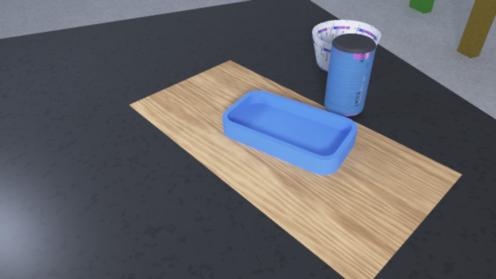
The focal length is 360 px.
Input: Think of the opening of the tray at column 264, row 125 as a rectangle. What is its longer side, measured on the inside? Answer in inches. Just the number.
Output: 7.1
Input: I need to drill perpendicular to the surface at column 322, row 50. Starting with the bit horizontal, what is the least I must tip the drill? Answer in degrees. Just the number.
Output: 13
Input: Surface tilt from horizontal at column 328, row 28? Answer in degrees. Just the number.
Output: 79
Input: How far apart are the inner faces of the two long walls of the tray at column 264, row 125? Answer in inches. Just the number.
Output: 3.7
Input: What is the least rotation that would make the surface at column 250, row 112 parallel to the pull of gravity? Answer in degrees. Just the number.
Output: 90
